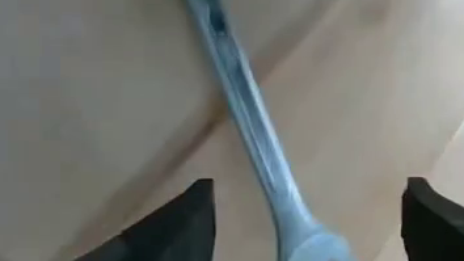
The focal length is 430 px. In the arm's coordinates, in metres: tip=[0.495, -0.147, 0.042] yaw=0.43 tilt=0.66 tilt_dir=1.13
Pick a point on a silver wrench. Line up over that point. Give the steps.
Silver wrench: at (251, 125)
Where the gripper would land: (236, 189)
Offset right in the image: about 0.005 m
Offset up in the image: about 0.022 m
Image right, in the arm's axes = (cos(yaw), sin(yaw)) = (cos(0.43), sin(0.43)) = (0.909, 0.417)
Image up, in the arm's axes = (-sin(yaw), cos(yaw)) = (-0.417, 0.909)
Move = offset right * image right + offset up * image up = 0.005 * (0.909, 0.417) + 0.022 * (-0.417, 0.909) = (-0.005, 0.022) m
Goal = tip + move = (0.495, -0.147) + (-0.005, 0.022) = (0.490, -0.125) m
Distance to move = sqrt((-0.005)^2 + 0.022^2) = 0.023 m
Lined up before the move (within 0.02 m)? 0.023 >= 0.02, so no
